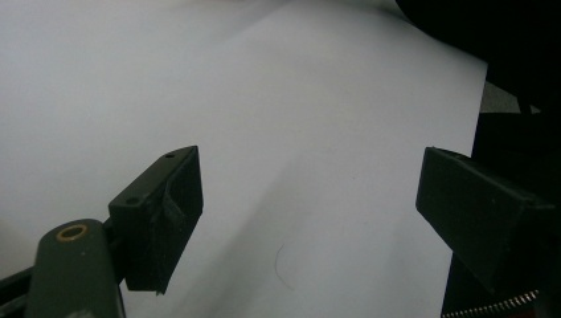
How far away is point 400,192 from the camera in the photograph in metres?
0.18

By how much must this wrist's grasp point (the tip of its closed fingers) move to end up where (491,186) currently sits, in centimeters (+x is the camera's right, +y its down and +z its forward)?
(4.3, 0.5, -4.0)

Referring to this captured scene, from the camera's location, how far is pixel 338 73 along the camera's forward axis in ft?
0.80

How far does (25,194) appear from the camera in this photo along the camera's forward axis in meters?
0.14

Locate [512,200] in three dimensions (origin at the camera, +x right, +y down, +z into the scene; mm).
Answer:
(54, 10, 66)

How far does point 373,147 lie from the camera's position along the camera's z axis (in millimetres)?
203

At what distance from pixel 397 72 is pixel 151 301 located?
0.25m

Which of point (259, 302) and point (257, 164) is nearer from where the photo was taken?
point (259, 302)

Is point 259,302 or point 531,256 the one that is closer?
point 531,256

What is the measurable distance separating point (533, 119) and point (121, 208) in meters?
0.38

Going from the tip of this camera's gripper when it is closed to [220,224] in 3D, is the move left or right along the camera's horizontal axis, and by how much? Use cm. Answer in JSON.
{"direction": "left", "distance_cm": 4.2}

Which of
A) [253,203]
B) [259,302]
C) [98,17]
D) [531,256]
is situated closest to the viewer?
[531,256]

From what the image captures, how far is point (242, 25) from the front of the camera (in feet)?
0.84

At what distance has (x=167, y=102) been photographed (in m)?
0.19

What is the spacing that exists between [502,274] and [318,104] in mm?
165

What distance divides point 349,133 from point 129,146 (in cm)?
14.4

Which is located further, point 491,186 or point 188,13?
point 188,13

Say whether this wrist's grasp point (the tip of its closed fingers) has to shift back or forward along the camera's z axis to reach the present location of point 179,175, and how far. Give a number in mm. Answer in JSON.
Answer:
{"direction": "back", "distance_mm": 28}

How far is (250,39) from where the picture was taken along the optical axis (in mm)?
247

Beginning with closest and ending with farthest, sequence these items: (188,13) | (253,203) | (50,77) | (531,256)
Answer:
(531,256), (253,203), (50,77), (188,13)

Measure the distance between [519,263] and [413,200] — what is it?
119 millimetres

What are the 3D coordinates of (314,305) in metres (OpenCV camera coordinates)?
(0.016, 0.071, 0.138)

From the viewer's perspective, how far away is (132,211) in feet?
0.22

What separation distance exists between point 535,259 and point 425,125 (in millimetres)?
175

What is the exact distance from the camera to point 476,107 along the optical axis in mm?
251

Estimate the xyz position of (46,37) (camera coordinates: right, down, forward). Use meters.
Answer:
(-0.166, -0.086, 0.202)

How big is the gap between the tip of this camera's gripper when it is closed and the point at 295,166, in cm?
7.0
